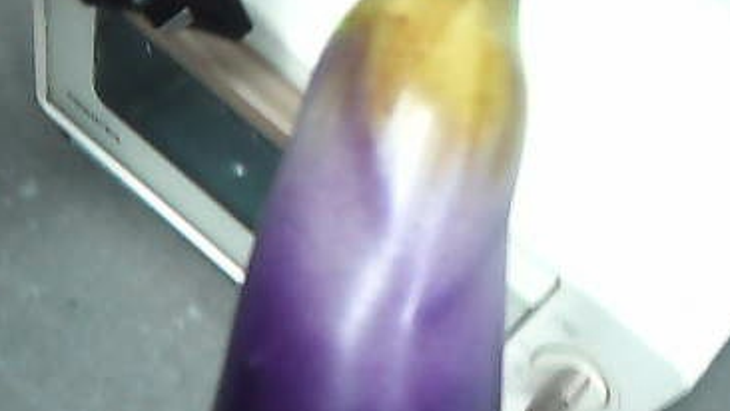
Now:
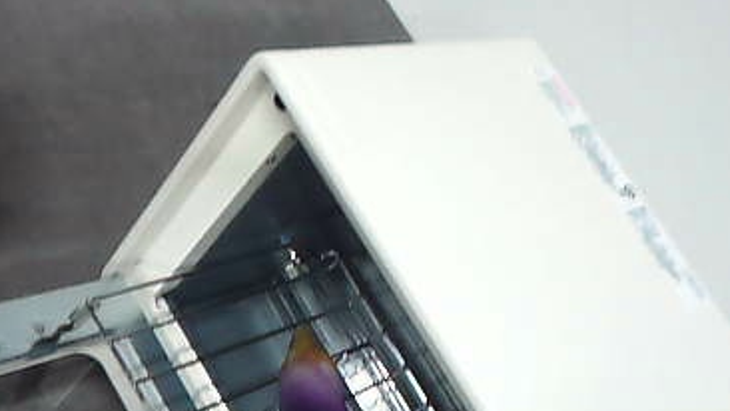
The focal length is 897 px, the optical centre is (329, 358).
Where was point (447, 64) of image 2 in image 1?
out of view
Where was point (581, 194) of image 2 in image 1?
out of view
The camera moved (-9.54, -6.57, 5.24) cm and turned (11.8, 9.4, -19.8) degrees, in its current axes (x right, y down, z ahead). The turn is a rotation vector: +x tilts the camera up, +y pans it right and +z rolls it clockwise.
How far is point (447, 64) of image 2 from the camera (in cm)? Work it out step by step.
Same point in image 1: out of view, so can't triangulate
Depth: about 42.1 cm
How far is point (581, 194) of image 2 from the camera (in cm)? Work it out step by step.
Same point in image 1: out of view, so can't triangulate
Depth: about 43.4 cm
